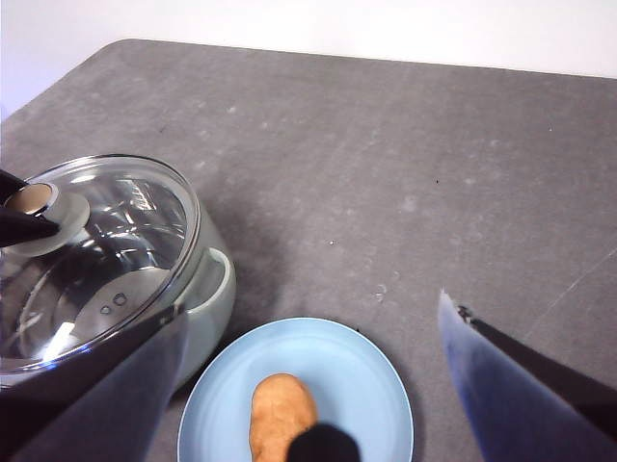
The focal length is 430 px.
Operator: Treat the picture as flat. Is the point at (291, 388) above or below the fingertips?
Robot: below
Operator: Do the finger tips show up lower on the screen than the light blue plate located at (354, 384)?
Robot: no
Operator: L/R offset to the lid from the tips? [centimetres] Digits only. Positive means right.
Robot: -27.0
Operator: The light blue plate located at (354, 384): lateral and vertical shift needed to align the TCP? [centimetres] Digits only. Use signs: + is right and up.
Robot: 3.6, -20.9
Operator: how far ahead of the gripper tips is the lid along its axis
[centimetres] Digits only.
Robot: 30.4
